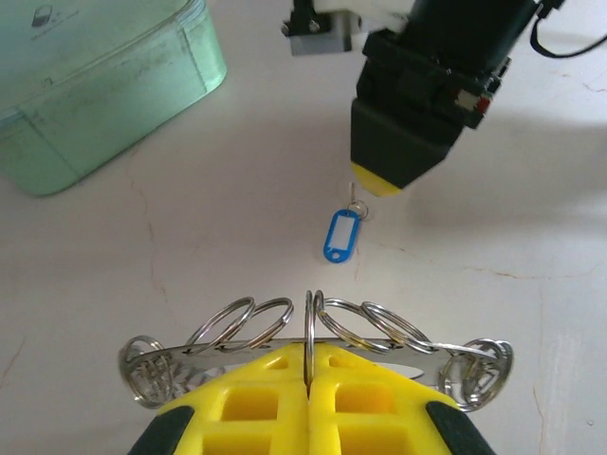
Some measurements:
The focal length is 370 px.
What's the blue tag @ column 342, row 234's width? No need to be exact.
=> 0.02 m
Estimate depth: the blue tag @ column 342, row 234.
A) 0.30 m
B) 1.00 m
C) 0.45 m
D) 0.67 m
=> A)
